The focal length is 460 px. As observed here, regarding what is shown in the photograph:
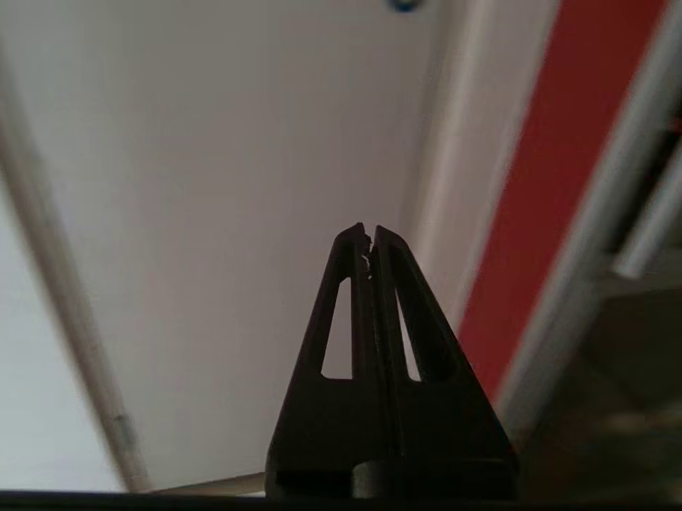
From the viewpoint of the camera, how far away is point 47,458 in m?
0.801

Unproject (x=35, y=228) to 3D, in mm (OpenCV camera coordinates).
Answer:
(-408, -36, 601)

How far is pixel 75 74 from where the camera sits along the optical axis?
0.542 metres

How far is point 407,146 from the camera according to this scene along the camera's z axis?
2.220 ft

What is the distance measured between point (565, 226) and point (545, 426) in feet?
1.158

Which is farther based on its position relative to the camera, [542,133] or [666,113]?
[542,133]

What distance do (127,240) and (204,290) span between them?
139 mm

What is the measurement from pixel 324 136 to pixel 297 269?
0.220 meters

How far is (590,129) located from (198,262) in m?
0.560

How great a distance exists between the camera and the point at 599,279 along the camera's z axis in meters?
0.589

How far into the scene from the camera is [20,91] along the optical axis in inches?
20.98

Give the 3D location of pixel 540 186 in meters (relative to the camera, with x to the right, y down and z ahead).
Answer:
(0.277, -0.096, 0.650)

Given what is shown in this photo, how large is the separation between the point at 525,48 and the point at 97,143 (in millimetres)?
565

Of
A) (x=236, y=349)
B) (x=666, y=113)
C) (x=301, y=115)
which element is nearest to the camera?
(x=666, y=113)

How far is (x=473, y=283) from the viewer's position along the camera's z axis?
0.808m

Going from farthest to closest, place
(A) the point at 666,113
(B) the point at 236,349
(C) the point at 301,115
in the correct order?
(B) the point at 236,349, (C) the point at 301,115, (A) the point at 666,113

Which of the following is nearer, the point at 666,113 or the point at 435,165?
the point at 666,113

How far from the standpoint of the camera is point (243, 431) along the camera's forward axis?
921 mm

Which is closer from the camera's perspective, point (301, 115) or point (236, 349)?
point (301, 115)

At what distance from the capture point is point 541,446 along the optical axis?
2.602ft

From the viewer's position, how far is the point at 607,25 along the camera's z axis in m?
0.520

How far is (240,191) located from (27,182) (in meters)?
0.269

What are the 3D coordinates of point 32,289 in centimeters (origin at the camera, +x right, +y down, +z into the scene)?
(-43.8, 4.8, 63.7)
